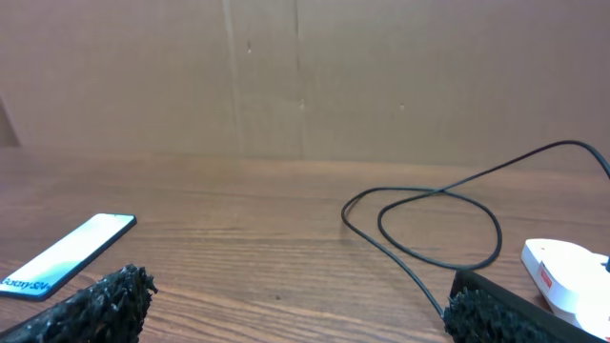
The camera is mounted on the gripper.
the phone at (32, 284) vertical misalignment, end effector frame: Down by 19 centimeters.
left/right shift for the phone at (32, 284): Left by 31 centimeters.
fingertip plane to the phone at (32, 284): 19 centimeters.
